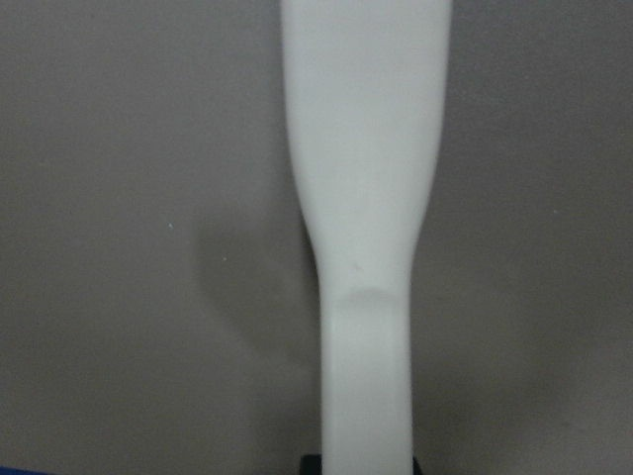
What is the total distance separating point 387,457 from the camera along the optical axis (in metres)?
0.12

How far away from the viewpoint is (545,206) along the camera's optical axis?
16.7cm

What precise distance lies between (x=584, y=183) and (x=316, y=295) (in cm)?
10.7

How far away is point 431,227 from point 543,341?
6.3cm

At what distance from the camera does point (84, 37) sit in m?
0.17

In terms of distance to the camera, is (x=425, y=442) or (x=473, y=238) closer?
(x=473, y=238)

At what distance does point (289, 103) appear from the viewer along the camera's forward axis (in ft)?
0.42

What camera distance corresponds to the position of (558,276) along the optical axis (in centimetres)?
17.2

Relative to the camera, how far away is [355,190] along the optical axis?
0.12 m

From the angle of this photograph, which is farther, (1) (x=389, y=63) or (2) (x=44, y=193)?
(2) (x=44, y=193)

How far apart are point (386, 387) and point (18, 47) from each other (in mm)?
185

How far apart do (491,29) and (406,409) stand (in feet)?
0.42

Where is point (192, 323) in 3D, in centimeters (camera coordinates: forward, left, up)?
(19.4, 5.3, -3.7)

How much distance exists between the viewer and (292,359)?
19.2cm

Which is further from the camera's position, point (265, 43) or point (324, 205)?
point (265, 43)

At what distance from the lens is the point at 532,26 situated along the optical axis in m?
0.15

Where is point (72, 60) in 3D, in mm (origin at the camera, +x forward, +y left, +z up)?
(176, 94, 67)

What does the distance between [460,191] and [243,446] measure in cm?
14.4

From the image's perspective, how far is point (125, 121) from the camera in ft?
0.59

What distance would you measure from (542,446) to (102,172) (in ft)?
0.69

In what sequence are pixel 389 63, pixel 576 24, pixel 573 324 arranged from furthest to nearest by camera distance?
pixel 573 324 > pixel 576 24 > pixel 389 63

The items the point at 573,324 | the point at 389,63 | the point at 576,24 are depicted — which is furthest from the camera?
the point at 573,324

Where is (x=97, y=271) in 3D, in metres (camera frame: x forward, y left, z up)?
(0.194, 0.093, -0.015)
